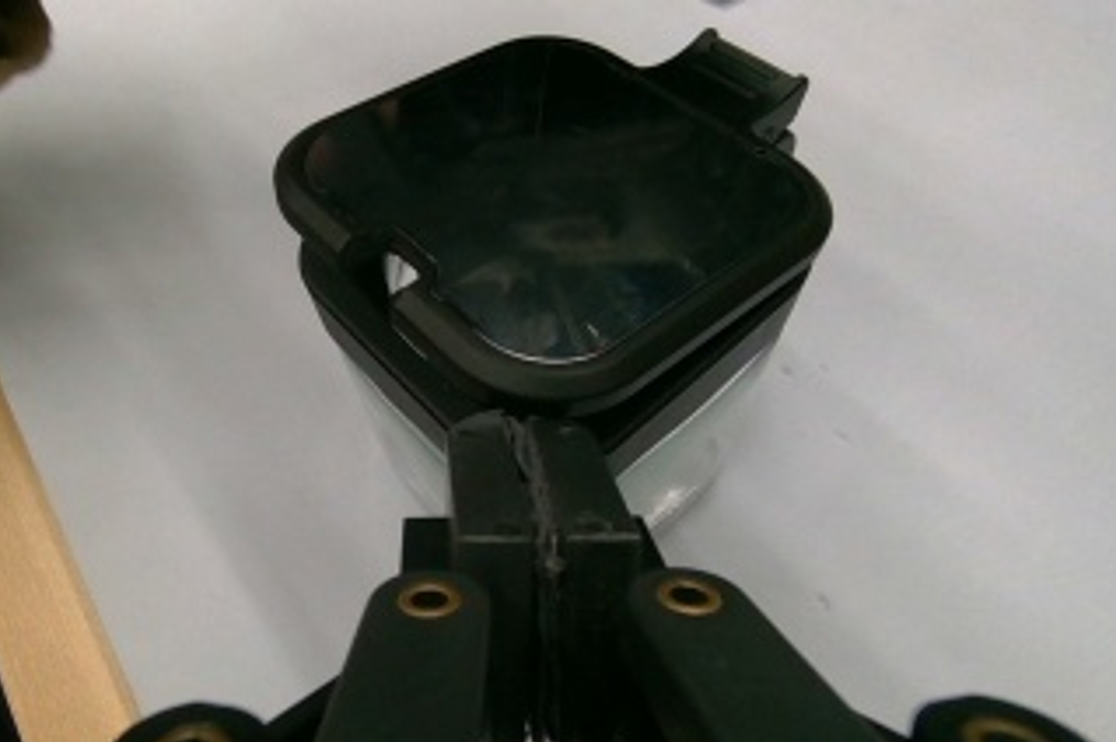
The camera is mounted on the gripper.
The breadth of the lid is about 3.2 inches.
